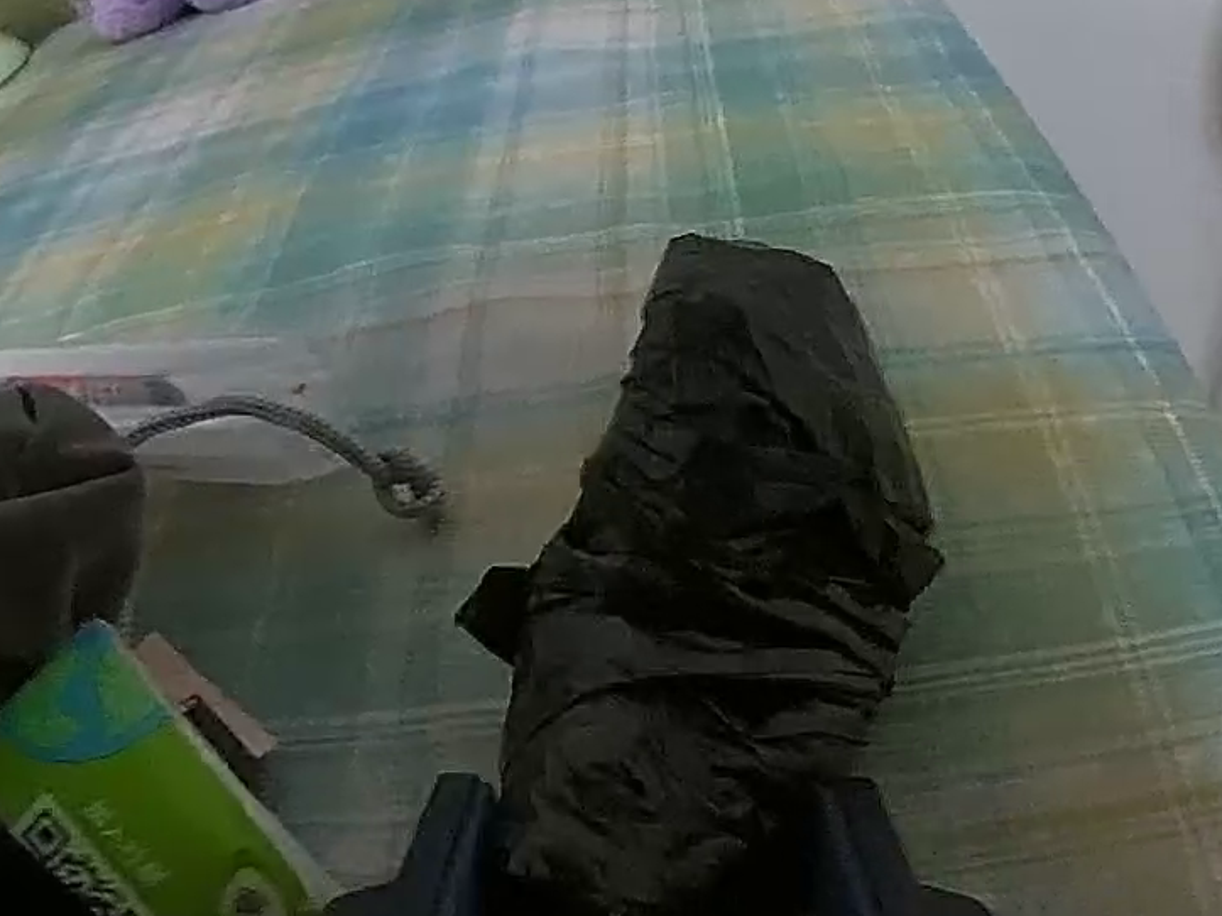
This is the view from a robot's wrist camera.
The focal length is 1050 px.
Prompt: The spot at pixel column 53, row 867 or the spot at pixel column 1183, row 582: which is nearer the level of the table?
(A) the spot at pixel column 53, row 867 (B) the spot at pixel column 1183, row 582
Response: B

